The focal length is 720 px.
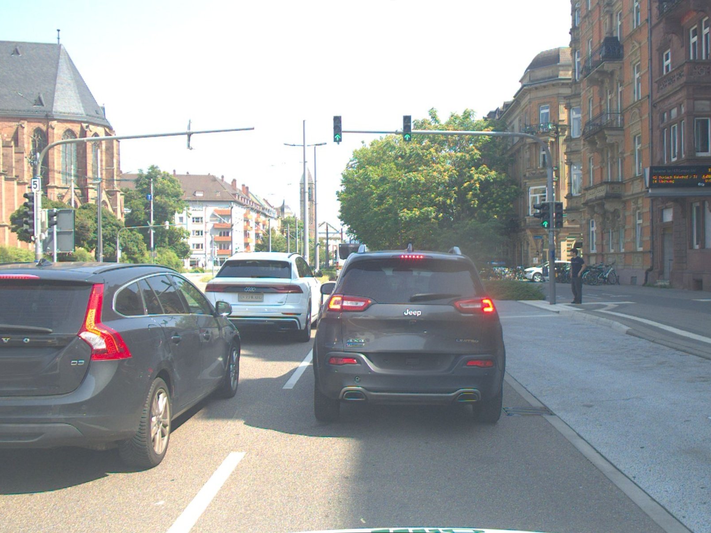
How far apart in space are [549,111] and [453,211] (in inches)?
490

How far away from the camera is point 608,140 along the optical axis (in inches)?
1518

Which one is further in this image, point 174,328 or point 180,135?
point 180,135

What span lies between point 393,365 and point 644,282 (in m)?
31.7

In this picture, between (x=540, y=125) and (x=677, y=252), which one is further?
(x=540, y=125)

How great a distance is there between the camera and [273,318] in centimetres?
1296

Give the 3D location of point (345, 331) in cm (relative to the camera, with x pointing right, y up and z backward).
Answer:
(-9, -55, -638)

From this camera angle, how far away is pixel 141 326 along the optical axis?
487 cm

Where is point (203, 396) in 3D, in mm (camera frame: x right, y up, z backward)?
(-1399, -1140, -6696)

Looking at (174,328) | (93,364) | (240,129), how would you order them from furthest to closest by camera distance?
(240,129) > (174,328) > (93,364)

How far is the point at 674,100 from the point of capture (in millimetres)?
28843

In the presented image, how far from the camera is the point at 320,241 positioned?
180ft

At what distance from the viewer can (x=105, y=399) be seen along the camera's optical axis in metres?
4.80

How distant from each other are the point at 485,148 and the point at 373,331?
63.5 meters

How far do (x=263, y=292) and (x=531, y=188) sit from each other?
5119 cm

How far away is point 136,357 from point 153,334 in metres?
0.36

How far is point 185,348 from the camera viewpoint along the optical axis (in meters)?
6.04

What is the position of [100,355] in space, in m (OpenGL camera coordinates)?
(-1.68, -0.56, -4.82)

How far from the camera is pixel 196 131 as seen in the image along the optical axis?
931 inches

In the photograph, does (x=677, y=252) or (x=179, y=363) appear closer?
(x=179, y=363)

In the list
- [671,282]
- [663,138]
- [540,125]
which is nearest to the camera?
[663,138]

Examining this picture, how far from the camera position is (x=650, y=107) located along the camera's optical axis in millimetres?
34604

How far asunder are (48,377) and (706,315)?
16335 millimetres
